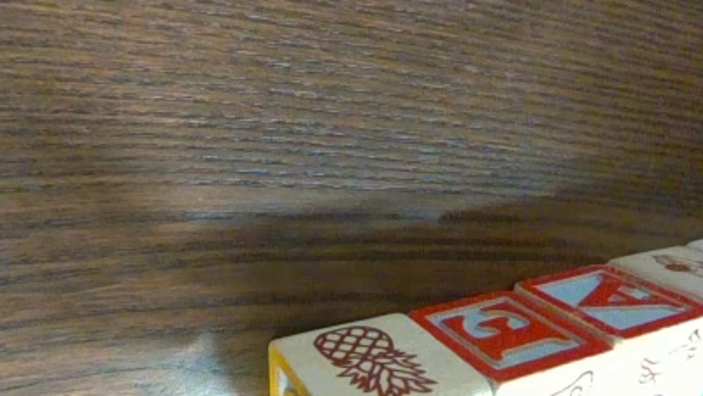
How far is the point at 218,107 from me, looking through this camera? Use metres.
0.095
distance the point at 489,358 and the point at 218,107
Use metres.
0.066
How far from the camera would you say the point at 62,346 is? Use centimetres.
9.1
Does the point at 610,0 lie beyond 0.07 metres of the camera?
yep
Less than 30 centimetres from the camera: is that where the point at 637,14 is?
yep
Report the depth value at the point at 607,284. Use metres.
0.136
